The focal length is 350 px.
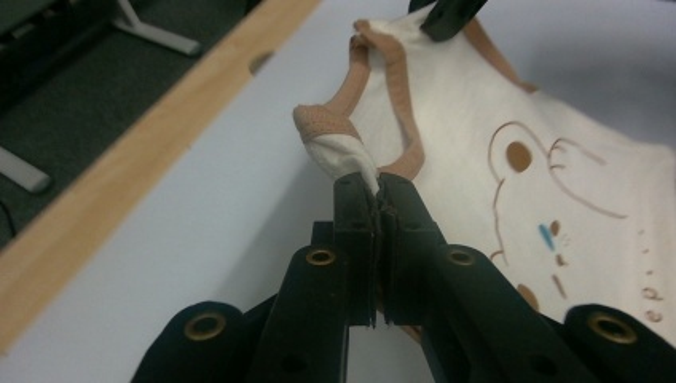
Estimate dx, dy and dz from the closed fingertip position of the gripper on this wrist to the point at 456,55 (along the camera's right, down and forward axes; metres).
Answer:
(0.059, -0.086, 0.088)

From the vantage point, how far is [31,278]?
0.943ft

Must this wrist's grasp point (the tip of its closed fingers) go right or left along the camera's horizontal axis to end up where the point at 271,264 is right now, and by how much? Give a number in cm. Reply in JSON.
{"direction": "left", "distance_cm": 5.8}

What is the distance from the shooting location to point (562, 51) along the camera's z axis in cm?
35.9

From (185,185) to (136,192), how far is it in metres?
0.066

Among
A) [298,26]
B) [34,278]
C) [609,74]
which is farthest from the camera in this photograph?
[298,26]

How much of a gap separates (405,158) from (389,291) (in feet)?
0.303

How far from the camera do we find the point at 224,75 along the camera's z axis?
1.340 ft

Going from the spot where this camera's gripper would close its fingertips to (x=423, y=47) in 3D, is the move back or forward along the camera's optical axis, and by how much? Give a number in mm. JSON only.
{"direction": "forward", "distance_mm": 78}

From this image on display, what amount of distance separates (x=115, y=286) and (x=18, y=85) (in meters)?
1.685

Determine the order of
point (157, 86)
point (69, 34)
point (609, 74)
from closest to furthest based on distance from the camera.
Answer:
point (609, 74), point (157, 86), point (69, 34)

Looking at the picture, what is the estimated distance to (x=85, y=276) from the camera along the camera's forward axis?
0.861ft

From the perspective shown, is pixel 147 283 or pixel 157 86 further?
pixel 157 86

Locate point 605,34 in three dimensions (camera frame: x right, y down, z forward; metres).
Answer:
(0.289, -0.168, 0.368)

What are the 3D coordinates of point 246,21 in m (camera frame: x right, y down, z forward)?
(-0.122, -0.230, 0.466)

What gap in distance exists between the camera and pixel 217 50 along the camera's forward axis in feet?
1.432

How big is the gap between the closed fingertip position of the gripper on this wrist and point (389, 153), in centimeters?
6.2

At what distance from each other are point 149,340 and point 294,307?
227 mm

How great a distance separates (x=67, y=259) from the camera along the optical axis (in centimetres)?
29.5

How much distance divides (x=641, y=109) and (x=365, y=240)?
0.364 meters

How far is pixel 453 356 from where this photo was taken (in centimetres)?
6.3

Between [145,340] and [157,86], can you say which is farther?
[157,86]

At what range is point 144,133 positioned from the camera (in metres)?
0.368

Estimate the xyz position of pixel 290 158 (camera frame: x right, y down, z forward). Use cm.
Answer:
(-4.0, -2.9, 30.6)

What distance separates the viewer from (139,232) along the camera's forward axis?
27.9 cm

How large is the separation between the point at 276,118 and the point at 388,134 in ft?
0.617

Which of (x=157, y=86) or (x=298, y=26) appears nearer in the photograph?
(x=298, y=26)
